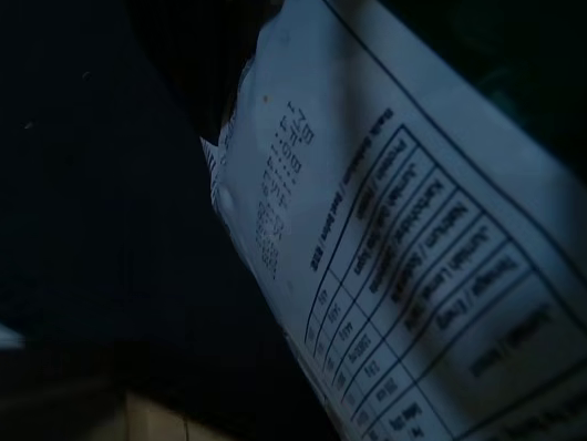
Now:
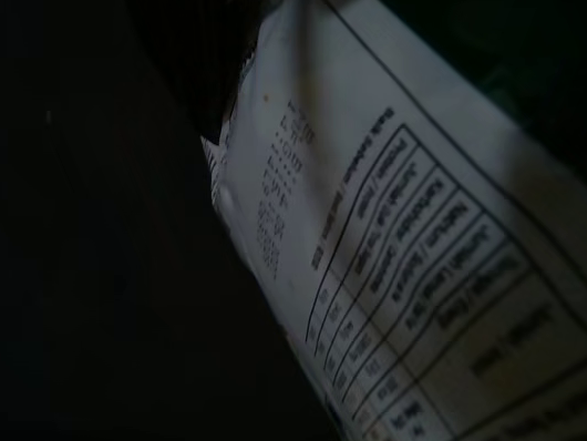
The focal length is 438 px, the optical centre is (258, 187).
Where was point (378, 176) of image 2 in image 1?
moved
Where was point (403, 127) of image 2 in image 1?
moved
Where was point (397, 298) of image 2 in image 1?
moved
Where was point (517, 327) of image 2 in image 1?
on the gripper
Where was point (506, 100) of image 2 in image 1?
on the gripper
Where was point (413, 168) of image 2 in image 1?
moved
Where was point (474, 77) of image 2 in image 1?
on the gripper
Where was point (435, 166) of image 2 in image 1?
moved
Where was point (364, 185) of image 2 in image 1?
moved
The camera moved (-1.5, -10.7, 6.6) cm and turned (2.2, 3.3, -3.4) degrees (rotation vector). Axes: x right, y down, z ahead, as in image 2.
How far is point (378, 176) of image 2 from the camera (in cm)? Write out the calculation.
Same point in image 1: it moved, so can't triangulate
Depth ≈ 8.1 cm
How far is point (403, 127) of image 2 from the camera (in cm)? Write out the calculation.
Same point in image 1: it moved, so can't triangulate
Depth ≈ 7.7 cm
